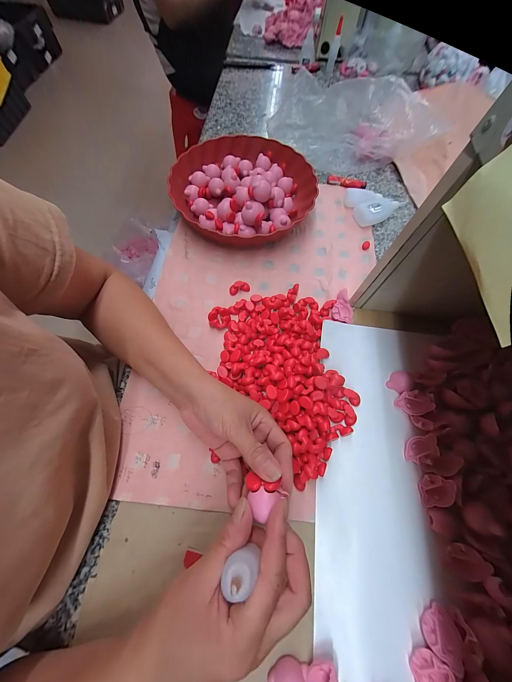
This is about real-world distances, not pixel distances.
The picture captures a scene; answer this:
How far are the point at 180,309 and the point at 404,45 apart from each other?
0.903 metres

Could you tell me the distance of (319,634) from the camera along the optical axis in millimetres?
222

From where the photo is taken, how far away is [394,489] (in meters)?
0.258

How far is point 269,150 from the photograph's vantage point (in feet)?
1.402

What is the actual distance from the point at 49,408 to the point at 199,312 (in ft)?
0.665

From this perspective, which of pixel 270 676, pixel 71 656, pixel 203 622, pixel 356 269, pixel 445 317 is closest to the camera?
pixel 203 622

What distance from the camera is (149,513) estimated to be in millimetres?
253

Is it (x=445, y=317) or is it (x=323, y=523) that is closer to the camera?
(x=323, y=523)

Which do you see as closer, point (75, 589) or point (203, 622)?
point (203, 622)

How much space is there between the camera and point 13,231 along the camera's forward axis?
17.6 cm

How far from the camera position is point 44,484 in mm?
177

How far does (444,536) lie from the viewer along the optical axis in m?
0.235

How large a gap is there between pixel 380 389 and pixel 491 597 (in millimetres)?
200

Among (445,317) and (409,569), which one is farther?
(445,317)

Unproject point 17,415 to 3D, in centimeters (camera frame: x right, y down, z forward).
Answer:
(-17.1, 5.4, 16.5)

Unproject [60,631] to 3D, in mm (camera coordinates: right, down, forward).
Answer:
(-184, 274, 217)

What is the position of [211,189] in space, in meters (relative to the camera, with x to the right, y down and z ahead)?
(-0.083, -0.278, 0.425)

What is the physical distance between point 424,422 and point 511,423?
0.089 meters

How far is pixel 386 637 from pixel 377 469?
138 millimetres

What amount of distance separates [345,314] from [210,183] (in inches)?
13.31

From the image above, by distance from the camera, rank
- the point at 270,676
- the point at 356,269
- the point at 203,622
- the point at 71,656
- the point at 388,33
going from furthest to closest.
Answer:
the point at 388,33 > the point at 356,269 > the point at 270,676 > the point at 71,656 > the point at 203,622

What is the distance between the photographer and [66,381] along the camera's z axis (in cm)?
19.0

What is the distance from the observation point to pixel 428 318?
0.329 meters
